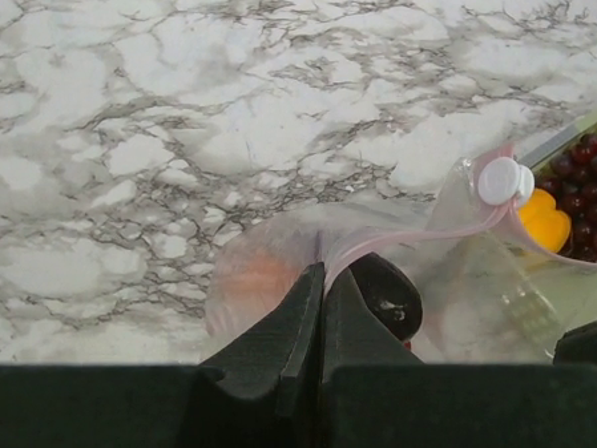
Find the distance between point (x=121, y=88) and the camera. 20.8 inches
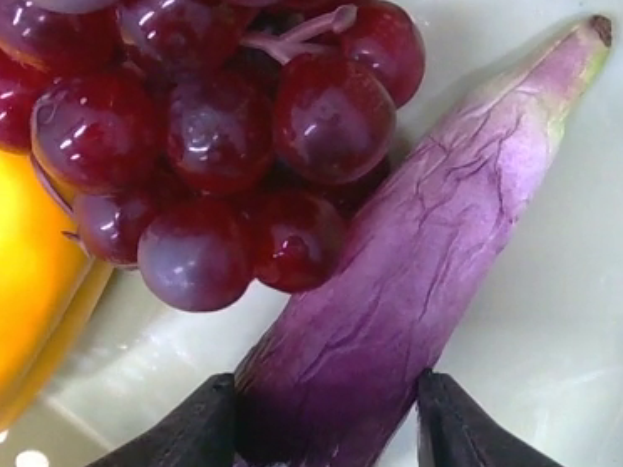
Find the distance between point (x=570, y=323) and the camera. 6.1 inches
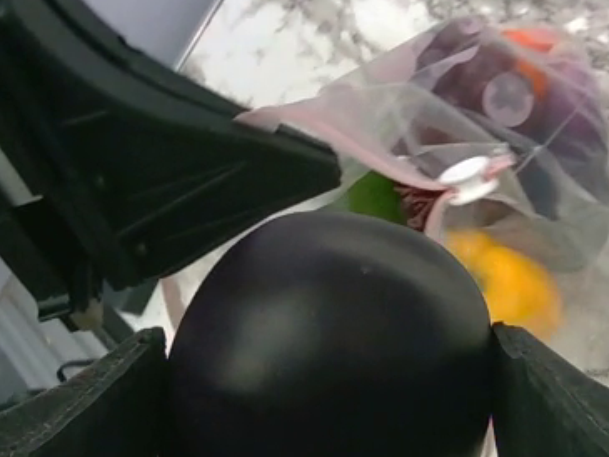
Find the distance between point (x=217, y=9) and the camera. 26.8 inches
